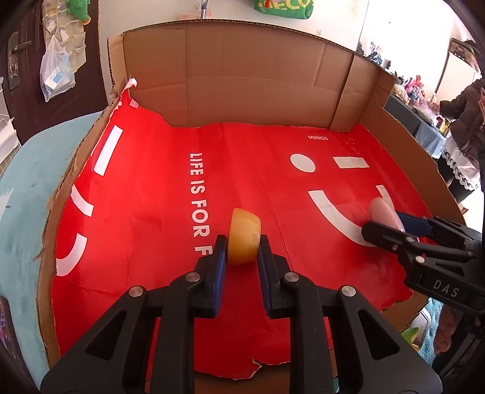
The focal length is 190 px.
At full length, the yellow tape roll @ (244, 236) measures close to 3.3 cm.
In this image, the depth of the pink case @ (383, 212) is roughly 13.0 cm.
Between the yellow tape roll @ (244, 236) and the cardboard box @ (258, 76), the one closer to the camera is the yellow tape roll.
